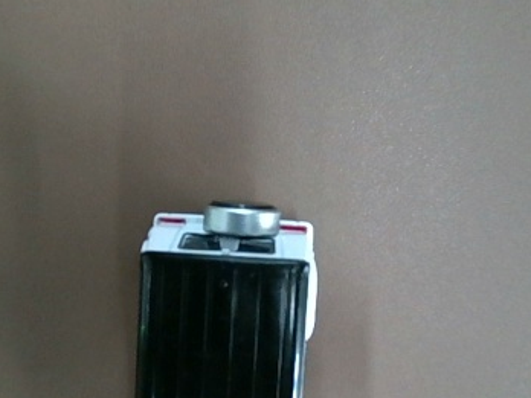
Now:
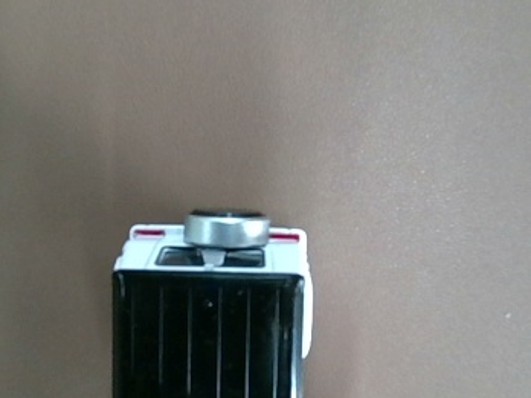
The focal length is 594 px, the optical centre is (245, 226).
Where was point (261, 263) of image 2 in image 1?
moved
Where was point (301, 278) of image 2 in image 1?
moved
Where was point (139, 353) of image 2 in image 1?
moved
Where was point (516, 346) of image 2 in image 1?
out of view
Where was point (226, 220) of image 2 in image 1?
moved
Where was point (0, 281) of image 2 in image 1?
out of view
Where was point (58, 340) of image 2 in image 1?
out of view
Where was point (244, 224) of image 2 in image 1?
moved
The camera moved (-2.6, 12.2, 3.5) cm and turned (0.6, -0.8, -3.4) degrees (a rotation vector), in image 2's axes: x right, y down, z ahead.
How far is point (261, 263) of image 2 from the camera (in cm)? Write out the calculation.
Same point in image 1: it moved, so can't triangulate
Depth by eye ≈ 13.2 cm
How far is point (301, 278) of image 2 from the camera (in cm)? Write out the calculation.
Same point in image 1: it moved, so can't triangulate
Depth by eye ≈ 12.6 cm
